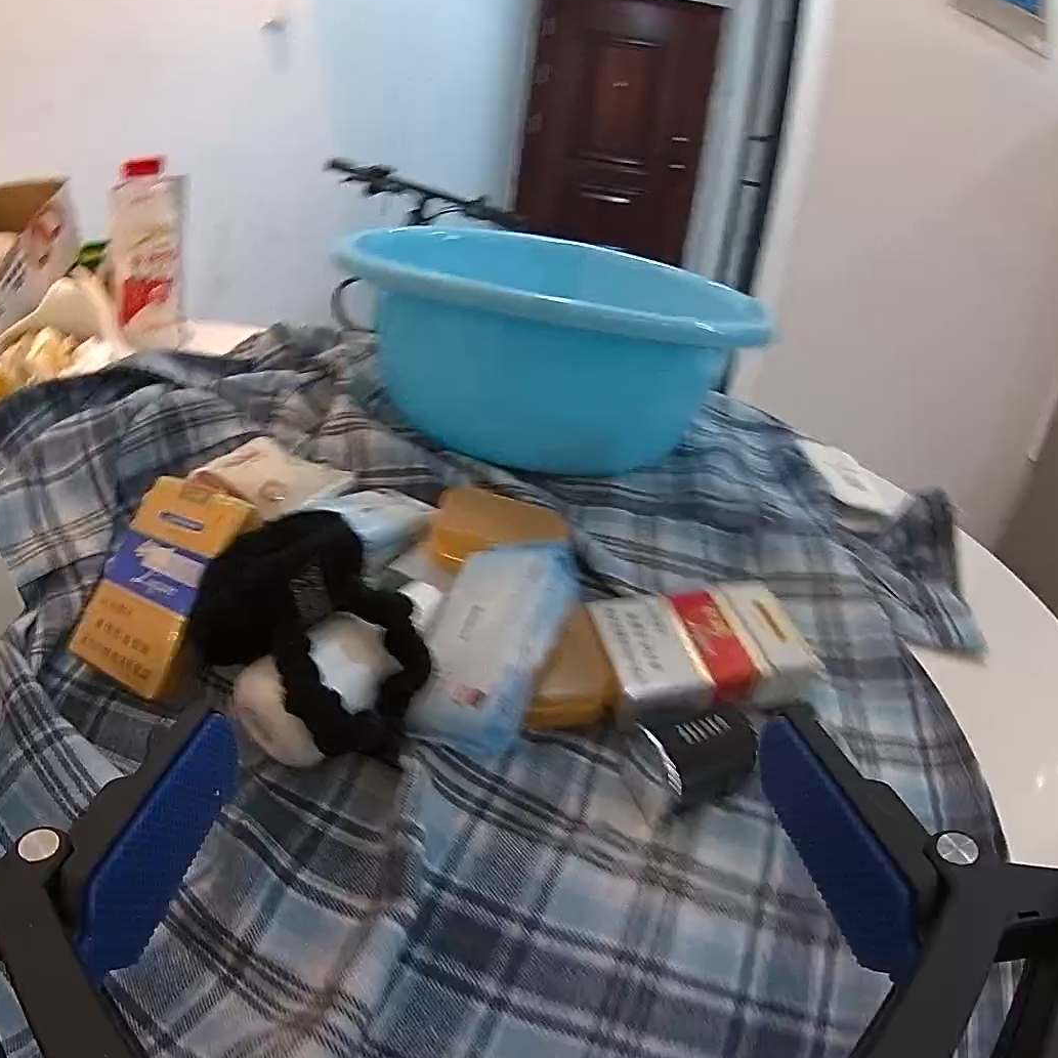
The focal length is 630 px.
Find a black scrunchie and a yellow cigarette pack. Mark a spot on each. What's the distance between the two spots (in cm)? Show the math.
Black scrunchie: pixel (290, 574), depth ≈ 19.4 cm
Yellow cigarette pack: pixel (130, 630), depth ≈ 20.6 cm
Gap in the image plane ≈ 7.5 cm
Depth gap = 20.6 − 19.4 = 1.2 cm
Straight-line distance = √(gap in the image plane² + depth gap²) = √(7.5² + 1.2²) = 7.6 cm
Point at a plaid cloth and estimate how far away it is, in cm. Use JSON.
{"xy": [443, 958], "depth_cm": 15.2}
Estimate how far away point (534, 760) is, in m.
0.218
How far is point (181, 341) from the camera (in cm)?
54.1
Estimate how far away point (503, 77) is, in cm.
275.4
